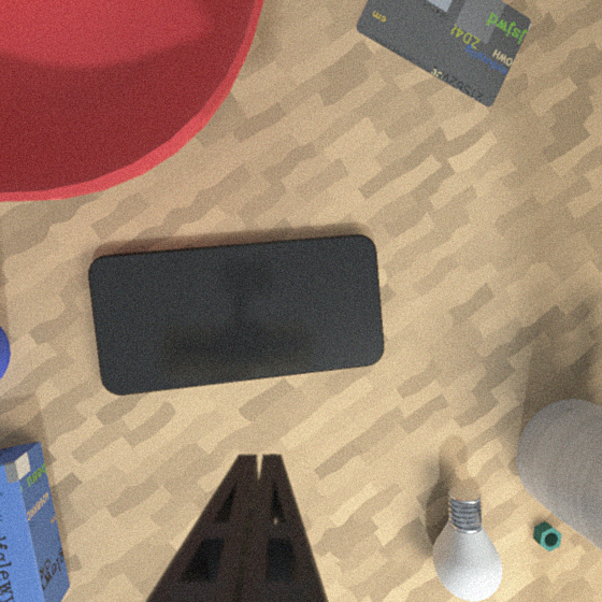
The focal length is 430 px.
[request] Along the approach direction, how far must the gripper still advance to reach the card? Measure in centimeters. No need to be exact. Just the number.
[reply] 20
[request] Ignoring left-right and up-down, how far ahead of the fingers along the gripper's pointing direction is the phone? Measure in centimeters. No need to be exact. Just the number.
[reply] 13
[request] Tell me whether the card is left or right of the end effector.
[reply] right
